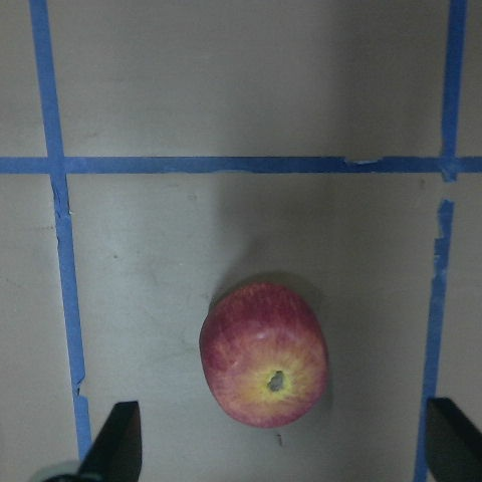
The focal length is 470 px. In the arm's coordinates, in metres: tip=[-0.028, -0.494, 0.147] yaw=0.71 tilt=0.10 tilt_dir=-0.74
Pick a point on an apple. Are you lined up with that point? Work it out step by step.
Apple: at (262, 343)
Where the gripper would land: (264, 308)
Error right in the image ≈ -0.002 m
Error up in the image ≈ -0.014 m
Image right, in the arm's axes = (cos(yaw), sin(yaw)) = (cos(0.71), sin(0.71)) = (0.758, 0.652)
Image up, in the arm's axes = (-sin(yaw), cos(yaw)) = (-0.652, 0.758)
Move = error right × image right + error up × image up = -0.002 × (0.758, 0.652) + (-0.014) × (-0.652, 0.758) = (0.008, -0.012) m
Goal = tip + move = (-0.028, -0.494) + (0.008, -0.012) = (-0.020, -0.506) m
Distance to move = √(0.008² + (-0.012)²) = 0.014 m
Lined up (within 0.02 m)? 0.014 < 0.02, so yes
